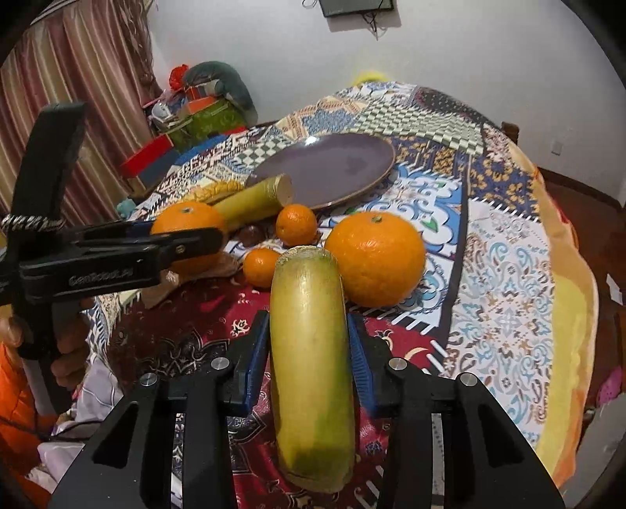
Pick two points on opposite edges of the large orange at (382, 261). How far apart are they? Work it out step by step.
True span ≈ 6.1 cm
Endpoints: (360, 212), (400, 301)
Span in the image = √((400 - 360)² + (301 - 212)²) = 98 px
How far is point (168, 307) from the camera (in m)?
0.187
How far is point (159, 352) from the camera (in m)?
0.153
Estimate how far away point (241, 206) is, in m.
0.218
